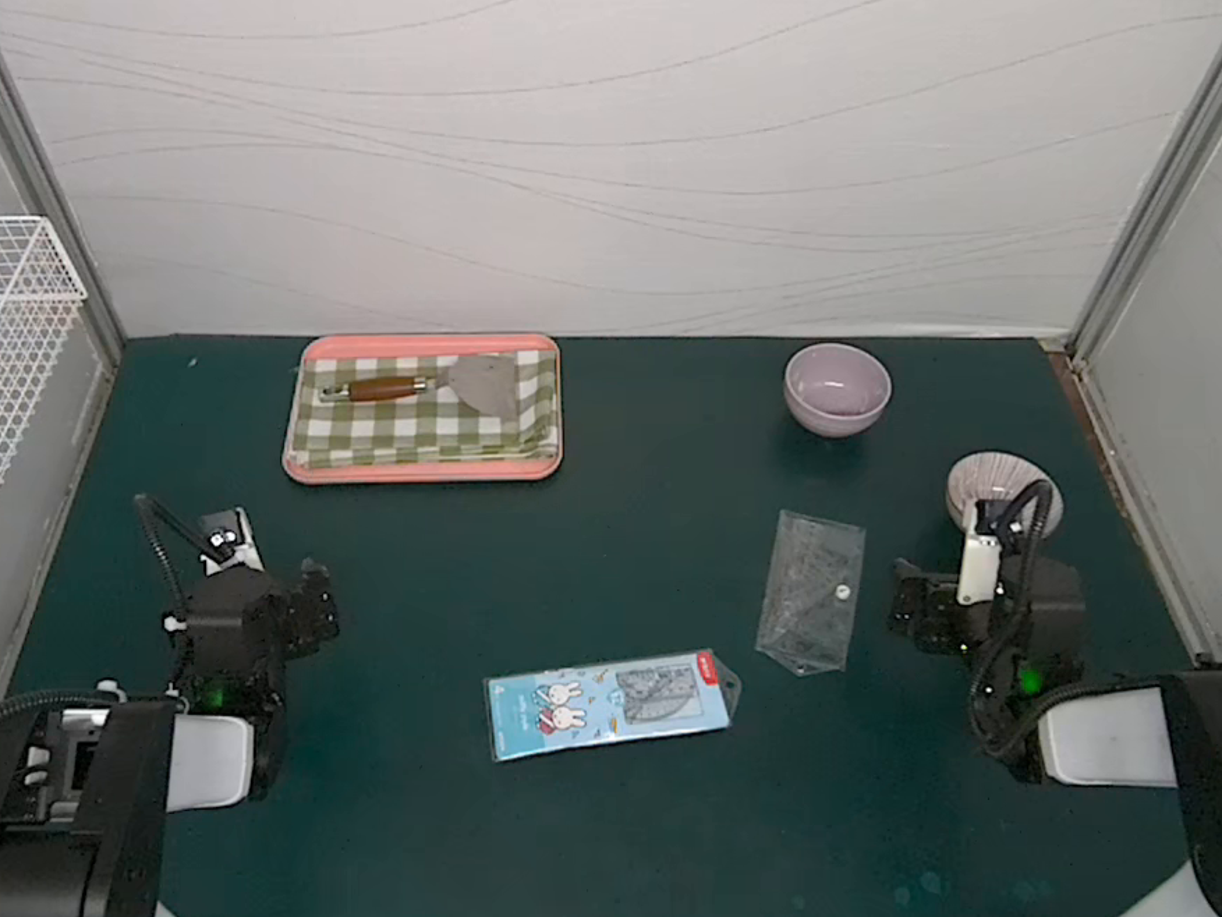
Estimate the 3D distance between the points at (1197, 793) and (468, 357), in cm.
85.6
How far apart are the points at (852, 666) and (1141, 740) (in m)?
0.376
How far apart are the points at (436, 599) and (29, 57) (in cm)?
65.9
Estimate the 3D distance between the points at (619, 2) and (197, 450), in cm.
64.4
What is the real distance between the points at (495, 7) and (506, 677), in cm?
62.5
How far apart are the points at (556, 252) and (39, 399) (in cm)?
58.6
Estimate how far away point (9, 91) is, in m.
0.979
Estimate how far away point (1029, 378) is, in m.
1.233
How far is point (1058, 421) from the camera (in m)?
1.182
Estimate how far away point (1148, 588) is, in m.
1.041
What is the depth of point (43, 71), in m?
0.984
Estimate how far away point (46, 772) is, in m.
0.523
